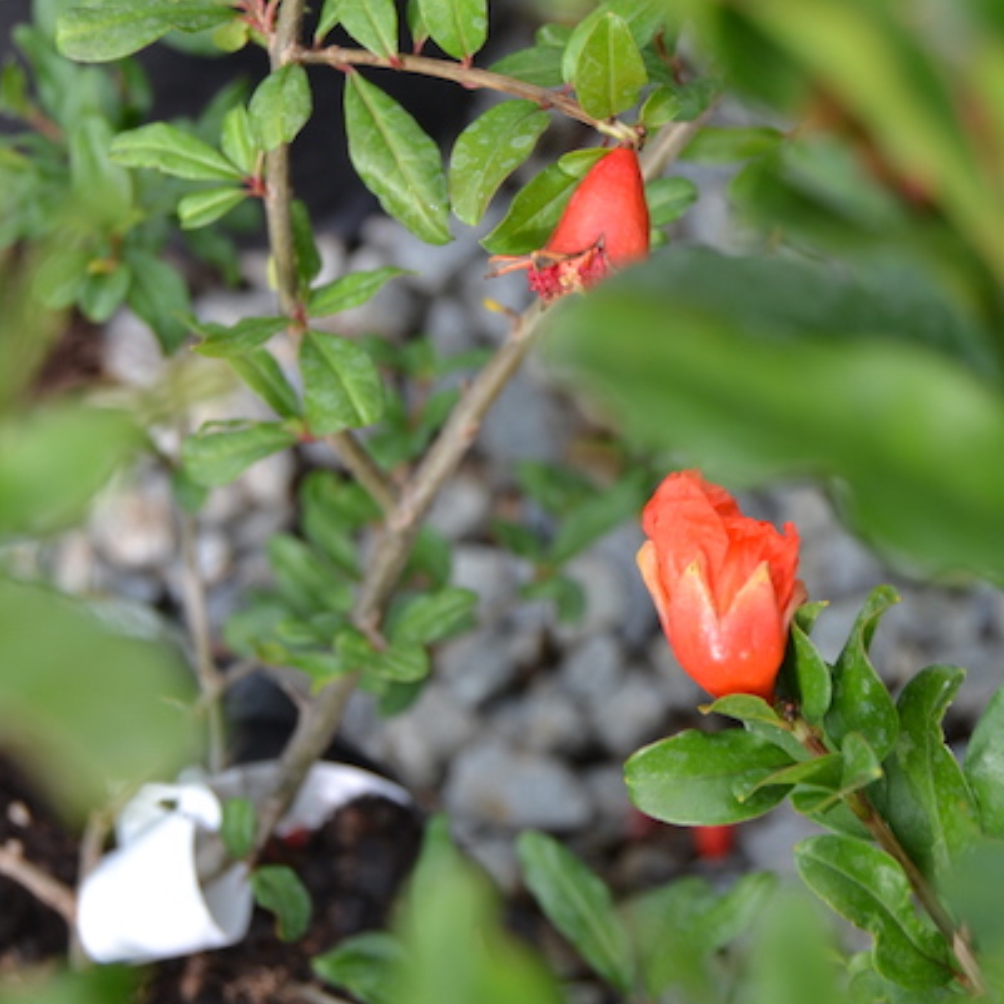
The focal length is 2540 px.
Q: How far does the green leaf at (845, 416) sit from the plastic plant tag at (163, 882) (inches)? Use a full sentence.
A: distance from the plastic plant tag at (163, 882) to the green leaf at (845, 416) is roughly 11.6 in
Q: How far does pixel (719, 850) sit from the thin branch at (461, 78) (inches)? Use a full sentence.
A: distance from the thin branch at (461, 78) to pixel (719, 850) is roughly 11.8 in
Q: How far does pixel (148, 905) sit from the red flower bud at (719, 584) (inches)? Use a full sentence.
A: distance from the red flower bud at (719, 584) to pixel (148, 905) is roughly 7.1 in
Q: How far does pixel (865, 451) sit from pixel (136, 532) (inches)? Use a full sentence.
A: distance from pixel (136, 532) to pixel (865, 451) is roughly 19.3 in
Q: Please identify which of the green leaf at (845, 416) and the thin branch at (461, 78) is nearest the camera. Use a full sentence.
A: Between the green leaf at (845, 416) and the thin branch at (461, 78), the lens is nearest to the green leaf.
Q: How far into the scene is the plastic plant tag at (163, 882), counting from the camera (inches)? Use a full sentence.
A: The camera sees the plastic plant tag at (163, 882) at a depth of 18.5 in.
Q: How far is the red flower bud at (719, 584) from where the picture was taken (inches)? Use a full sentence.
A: The red flower bud at (719, 584) appears at a camera distance of 13.0 in.
